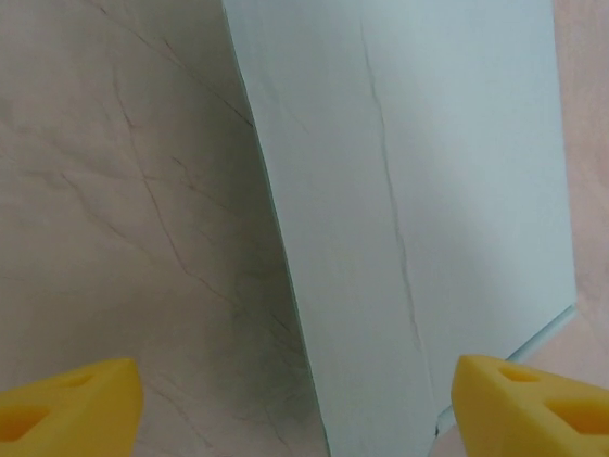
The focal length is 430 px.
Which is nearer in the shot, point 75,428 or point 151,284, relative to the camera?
point 75,428

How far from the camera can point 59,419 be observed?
6.5 centimetres

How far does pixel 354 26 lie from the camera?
0.349 ft

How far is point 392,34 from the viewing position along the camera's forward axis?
0.375 ft

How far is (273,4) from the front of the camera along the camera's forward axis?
0.092 m

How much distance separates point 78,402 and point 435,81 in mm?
120

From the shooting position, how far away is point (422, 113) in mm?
124

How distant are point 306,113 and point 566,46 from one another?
239 millimetres

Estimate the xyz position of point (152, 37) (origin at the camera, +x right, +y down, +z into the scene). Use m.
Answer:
(-0.043, -0.054, 0.118)

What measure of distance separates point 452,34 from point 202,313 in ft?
0.377

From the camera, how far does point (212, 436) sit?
0.450 ft

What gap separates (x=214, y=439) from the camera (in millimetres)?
137

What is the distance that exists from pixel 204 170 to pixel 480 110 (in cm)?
9.2

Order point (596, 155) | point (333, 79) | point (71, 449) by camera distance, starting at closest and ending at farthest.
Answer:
1. point (71, 449)
2. point (333, 79)
3. point (596, 155)

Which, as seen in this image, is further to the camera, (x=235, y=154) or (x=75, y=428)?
(x=235, y=154)

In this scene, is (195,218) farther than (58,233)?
Yes

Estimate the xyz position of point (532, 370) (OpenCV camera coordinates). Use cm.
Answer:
(4.3, 2.7, 8.3)

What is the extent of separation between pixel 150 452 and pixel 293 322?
0.060 meters

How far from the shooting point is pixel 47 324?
10.7cm

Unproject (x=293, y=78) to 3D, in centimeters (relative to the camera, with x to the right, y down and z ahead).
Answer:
(-0.3, -3.4, 9.7)

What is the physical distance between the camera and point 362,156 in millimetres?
112

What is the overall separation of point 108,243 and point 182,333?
3.6cm

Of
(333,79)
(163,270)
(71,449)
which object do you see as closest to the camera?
(71,449)
